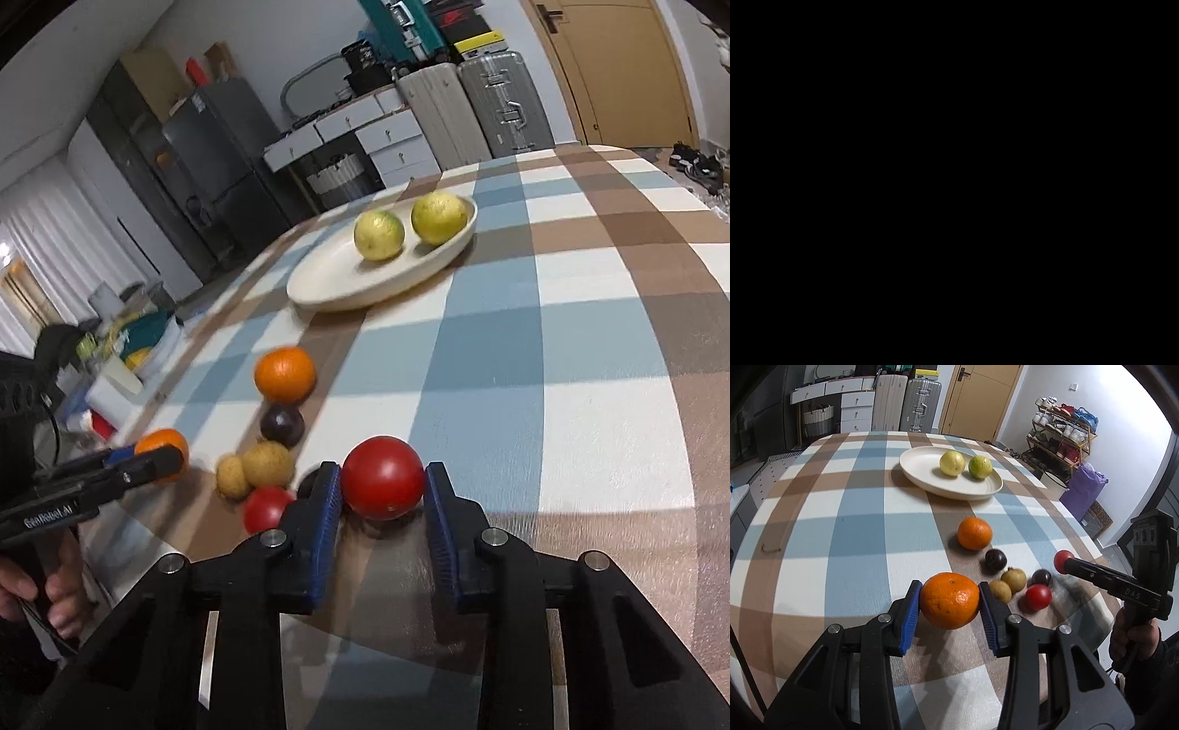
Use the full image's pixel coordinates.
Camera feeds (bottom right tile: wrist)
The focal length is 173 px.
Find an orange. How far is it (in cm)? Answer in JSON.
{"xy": [949, 600], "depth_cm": 9.7}
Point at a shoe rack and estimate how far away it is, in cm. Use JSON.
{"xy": [1061, 435], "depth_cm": 109.7}
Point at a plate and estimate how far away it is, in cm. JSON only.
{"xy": [921, 463], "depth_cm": 32.0}
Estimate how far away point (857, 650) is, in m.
0.060
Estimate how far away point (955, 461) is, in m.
0.280
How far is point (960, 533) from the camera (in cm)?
19.2
